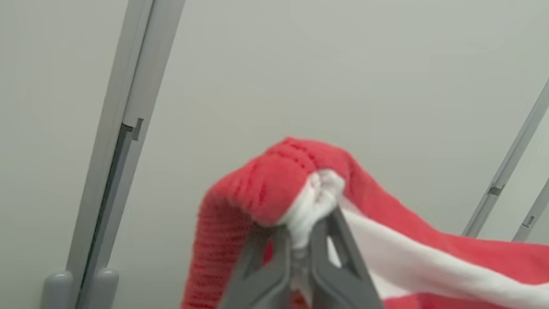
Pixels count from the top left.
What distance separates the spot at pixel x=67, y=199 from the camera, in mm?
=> Approx. 646 mm.
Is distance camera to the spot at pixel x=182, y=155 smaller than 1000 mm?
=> Yes.
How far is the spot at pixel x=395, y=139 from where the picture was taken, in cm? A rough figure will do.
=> Approx. 96 cm.
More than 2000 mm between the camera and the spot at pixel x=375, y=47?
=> No.
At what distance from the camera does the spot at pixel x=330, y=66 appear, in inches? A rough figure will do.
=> Approx. 31 in.
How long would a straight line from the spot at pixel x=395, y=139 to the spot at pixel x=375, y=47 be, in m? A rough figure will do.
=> Approx. 0.23 m.
